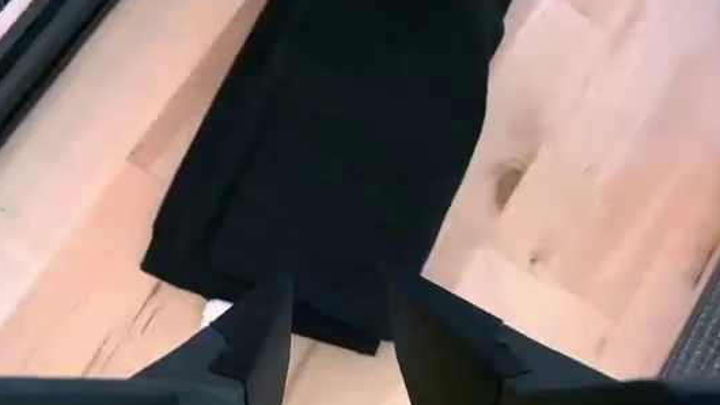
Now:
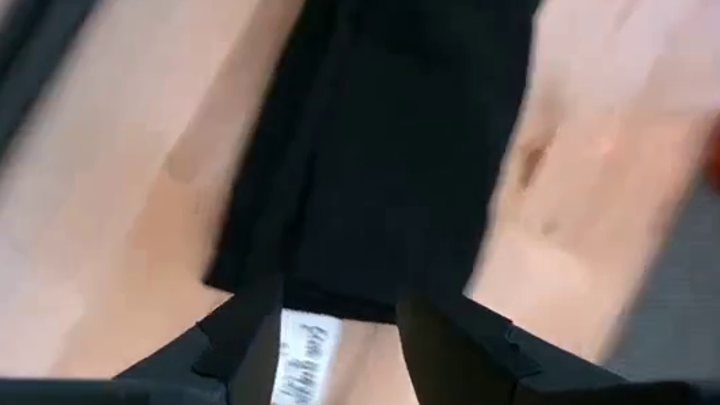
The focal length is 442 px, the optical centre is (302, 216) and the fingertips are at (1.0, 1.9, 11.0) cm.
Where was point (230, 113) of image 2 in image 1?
[190, 111]
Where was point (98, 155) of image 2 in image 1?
[76, 144]
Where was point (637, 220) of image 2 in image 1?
[661, 266]
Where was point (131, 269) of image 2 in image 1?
[84, 246]
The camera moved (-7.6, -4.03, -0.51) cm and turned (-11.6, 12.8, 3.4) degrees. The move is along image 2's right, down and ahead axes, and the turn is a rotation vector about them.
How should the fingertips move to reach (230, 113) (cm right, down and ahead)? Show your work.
Same point in image 1: (190, 111)
Lens distortion: small
Without the rotation = (190, 111) rotated by (11.6, -12.8, -3.4) degrees = (52, 6)
Parallax in x = 52 - 230 = -178 px
Pixels from centre = 52 - 302 = -250 px
Depth = (focal length × move right - pixels from centre × move ahead) / parallax = (442 × (-7.6) - (-250) × (-0.51)) / (-178) = (-3359.2 - 127.5) / (-178) = -3486.7 / (-178) = 19.6 cm
Right of the camera = (x - centre x) × depth / focal length = (230 - 302) × 19.6 / 442 = -3.2 cm
Down from the camera = (y - centre y) × depth / focal length = (113 - 216) × 19.6 / 442 = -4.6 cm
Offset = (right, down, depth) - fingertips = (-3.2, -4.6, 19.6) - (1.0, 1.9, 11.0) = (-4.2, -6.5, 8.6) cm
Between the fingers? no
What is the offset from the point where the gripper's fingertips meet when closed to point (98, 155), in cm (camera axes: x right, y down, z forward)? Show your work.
Same point in image 1: (76, 144)
Lens distortion: small
Without the rotation = (76, 144) rotated by (11.6, -12.8, -3.4) degrees = (-95, 47)
Parallax in x = -95 - 98 = -193 px
Pixels from centre = -95 - 302 = -397 px
Depth = (focal length × move right - pixels from centre × move ahead) / parallax = (442 × (-7.6) - (-397) × (-0.51)) / (-193) = (-3359.2 - 202.47) / (-193) = -3561.67 / (-193) = 18.5 cm
Right of the camera = (x - centre x) × depth / focal length = (98 - 302) × 18.5 / 442 = -8.5 cm
Down from the camera = (y - centre y) × depth / focal length = (155 - 216) × 18.5 / 442 = -2.6 cm
Offset = (right, down, depth) - fingertips = (-8.5, -2.6, 18.5) - (1.0, 1.9, 11.0) = (-9.5, -4.5, 7.5) cm
Between the fingers? no
